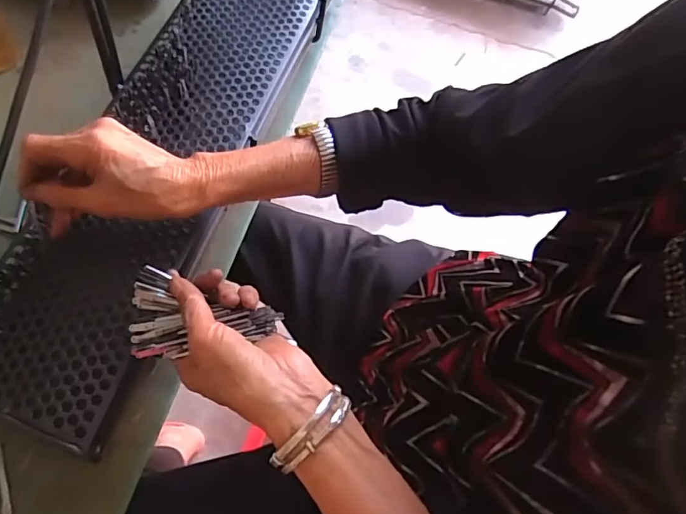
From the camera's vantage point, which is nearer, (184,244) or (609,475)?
(609,475)

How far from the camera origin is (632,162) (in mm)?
279

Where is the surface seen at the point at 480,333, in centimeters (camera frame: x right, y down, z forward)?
(8.8, 5.0, 35.8)

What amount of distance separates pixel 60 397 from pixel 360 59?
1.341m

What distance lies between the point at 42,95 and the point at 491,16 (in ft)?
4.793

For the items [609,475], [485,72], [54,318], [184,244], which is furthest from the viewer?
[485,72]

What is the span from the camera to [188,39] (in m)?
0.488

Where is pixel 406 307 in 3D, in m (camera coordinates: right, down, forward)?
(0.055, 0.046, 0.490)

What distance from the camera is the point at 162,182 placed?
0.342 m

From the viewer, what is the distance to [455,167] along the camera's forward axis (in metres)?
0.410

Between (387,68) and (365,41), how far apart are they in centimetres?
10.3

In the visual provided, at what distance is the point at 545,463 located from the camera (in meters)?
0.283

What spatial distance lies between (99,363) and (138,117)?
0.734 feet

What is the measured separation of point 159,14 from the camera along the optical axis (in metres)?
0.593

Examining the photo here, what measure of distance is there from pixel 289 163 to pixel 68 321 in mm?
215

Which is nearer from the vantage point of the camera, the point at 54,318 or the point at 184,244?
the point at 54,318

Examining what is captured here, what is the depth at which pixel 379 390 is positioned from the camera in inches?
18.04

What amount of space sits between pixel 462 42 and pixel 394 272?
4.038 feet

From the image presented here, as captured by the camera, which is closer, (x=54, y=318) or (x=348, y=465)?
(x=348, y=465)

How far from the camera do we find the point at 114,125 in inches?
13.10

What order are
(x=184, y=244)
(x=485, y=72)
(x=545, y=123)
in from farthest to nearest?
(x=485, y=72), (x=184, y=244), (x=545, y=123)

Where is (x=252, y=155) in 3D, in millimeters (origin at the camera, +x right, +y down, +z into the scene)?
(-73, -82, 388)

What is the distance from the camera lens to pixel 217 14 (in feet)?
1.674
